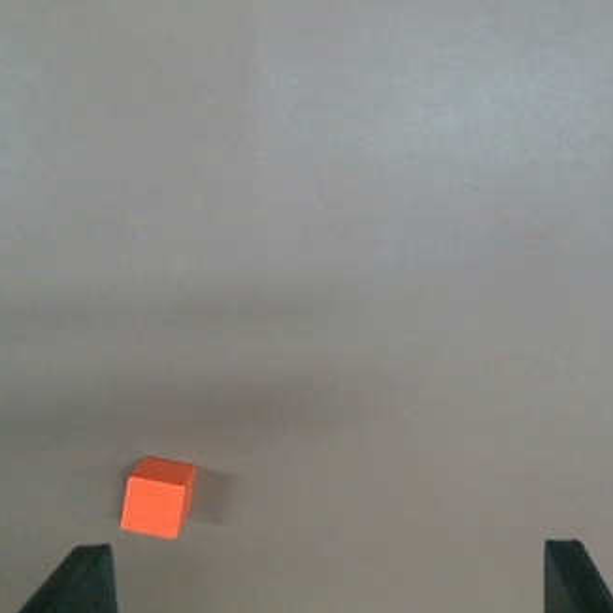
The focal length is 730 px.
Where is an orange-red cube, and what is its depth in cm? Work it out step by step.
Location: (157, 502)
Edges: (151, 535), (165, 461)
Size in the image = √((165 − 151)² + (535 − 461)²) = 75 px
True size ≈ 6.4 cm
Distance from the camera = focal length × true size / size in the image = 730 × 6.4 / 75 = 62.3 cm
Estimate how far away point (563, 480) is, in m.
0.681
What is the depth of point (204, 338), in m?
0.657
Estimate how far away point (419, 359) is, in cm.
66.3
